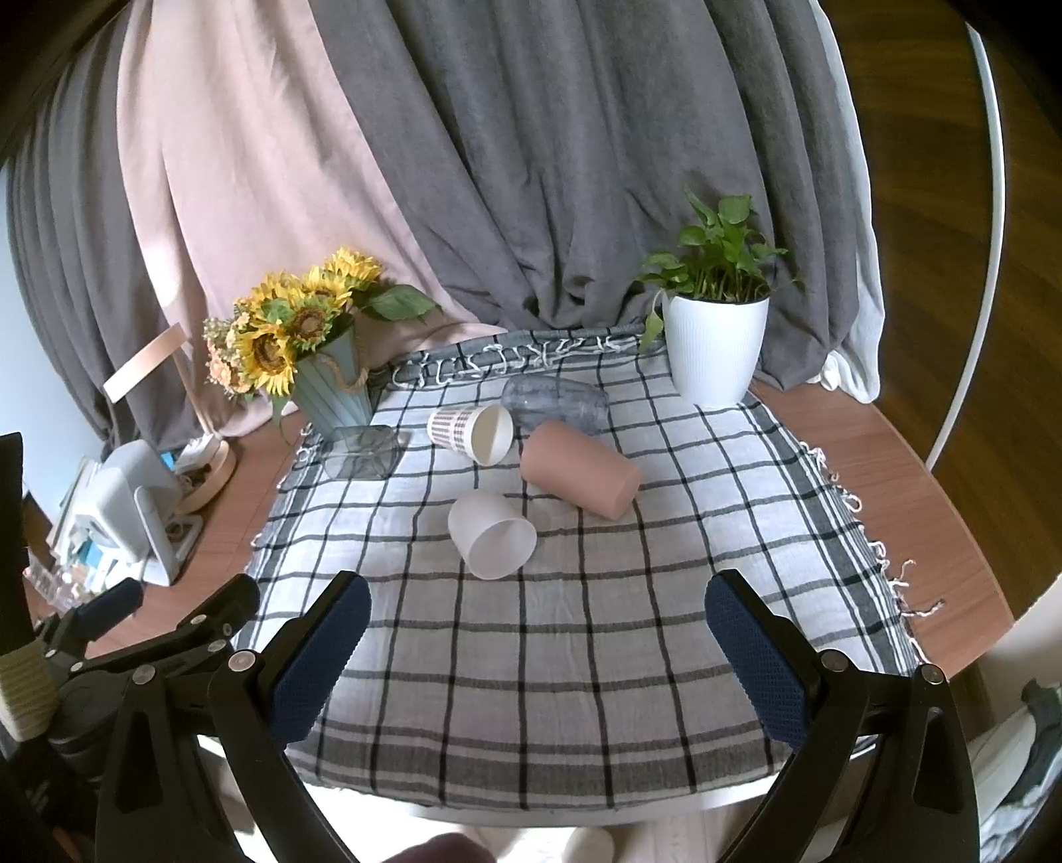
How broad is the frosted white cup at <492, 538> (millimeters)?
82 mm
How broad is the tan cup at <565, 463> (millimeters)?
65 mm
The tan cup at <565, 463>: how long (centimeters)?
11.6 cm
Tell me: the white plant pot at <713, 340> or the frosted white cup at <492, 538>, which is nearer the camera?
the frosted white cup
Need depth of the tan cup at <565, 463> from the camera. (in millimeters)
385 mm
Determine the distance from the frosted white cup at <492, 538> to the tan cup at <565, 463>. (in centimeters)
10.2 cm
